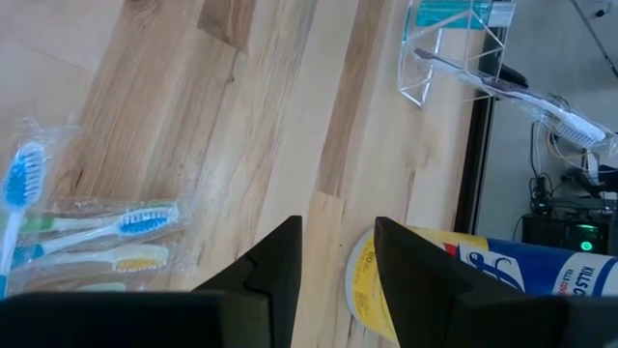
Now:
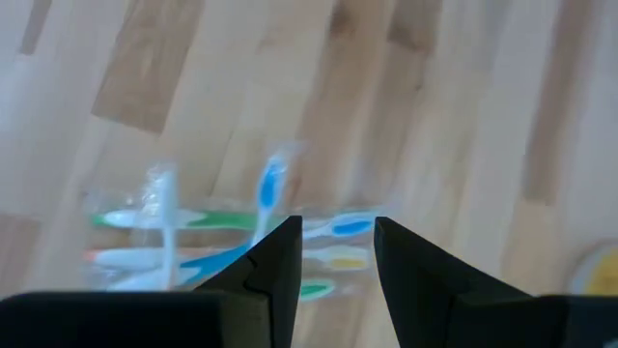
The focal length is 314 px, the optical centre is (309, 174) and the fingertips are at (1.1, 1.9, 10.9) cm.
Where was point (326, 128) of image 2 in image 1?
[120, 112]
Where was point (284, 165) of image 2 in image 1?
[45, 155]
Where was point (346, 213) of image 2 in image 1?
[139, 208]
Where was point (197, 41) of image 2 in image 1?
out of view
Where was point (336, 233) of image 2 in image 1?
[124, 231]
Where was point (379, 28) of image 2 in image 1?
[190, 11]
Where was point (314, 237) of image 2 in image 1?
[97, 237]
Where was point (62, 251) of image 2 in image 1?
out of view
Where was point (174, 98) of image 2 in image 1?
out of view
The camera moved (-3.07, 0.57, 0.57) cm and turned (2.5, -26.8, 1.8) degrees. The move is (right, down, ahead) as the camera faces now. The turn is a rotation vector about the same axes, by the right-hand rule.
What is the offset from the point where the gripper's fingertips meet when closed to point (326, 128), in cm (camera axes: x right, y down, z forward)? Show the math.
In image 1: (120, 112)
Lens distortion: small
With the camera's turn undone = (120, 112) rotated by (-2.5, 26.8, -1.8) degrees = (285, 137)
Parallax in x = 285 - 326 = -41 px
Pixels from centre = 285 - 309 = -24 px
Depth = (focal length × move right - pixels from centre × move ahead) / parallax = (314 × (-3.07) - (-24) × 0.57) / (-41) = (-963.98 - (-13.68)) / (-41) = -950.3 / (-41) = 23.2 cm
Right of the camera = (x - centre x) × depth / focal length = (326 - 309) × 23.2 / 314 = 1.3 cm
Down from the camera = (y - centre y) × depth / focal length = (128 - 174) × 23.2 / 314 = -3.4 cm
Offset = (right, down, depth) - fingertips = (1.3, -3.4, 23.2) - (1.1, 1.9, 10.9) = (0.2, -5.3, 12.3) cm
Is that point where the fingertips would close? no
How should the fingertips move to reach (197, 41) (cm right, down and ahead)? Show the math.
In image 1: out of view, so can't triangulate
Depth ≈ 21.4 cm
Right of the camera ≈ -7.7 cm
Down from the camera ≈ -9.2 cm
Offset = (right, down, depth) - fingertips = (-7.7, -9.2, 21.4) - (1.1, 1.9, 10.9) = (-8.8, -11.1, 10.5) cm
Is that point where the fingertips would close? no
